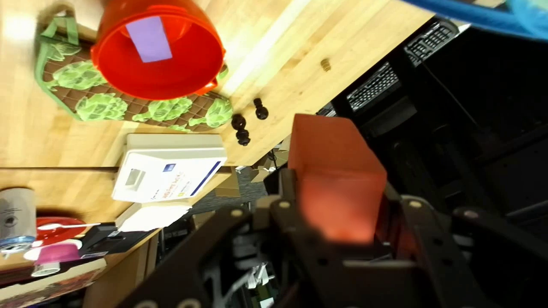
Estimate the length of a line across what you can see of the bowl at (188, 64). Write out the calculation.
Actual size ≈ 13.4 cm
Opposite edges: (90, 50), (224, 50)
Size in the image = 224 - 90 = 134 px
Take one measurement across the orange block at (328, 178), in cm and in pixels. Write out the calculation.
Actual size ≈ 4.1 cm
Opposite edges: (296, 176), (386, 184)
Size in the image = √((386 - 296)² + (184 - 176)²) = 90 px
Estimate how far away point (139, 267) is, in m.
1.330
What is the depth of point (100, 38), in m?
0.299
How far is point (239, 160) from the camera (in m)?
0.846
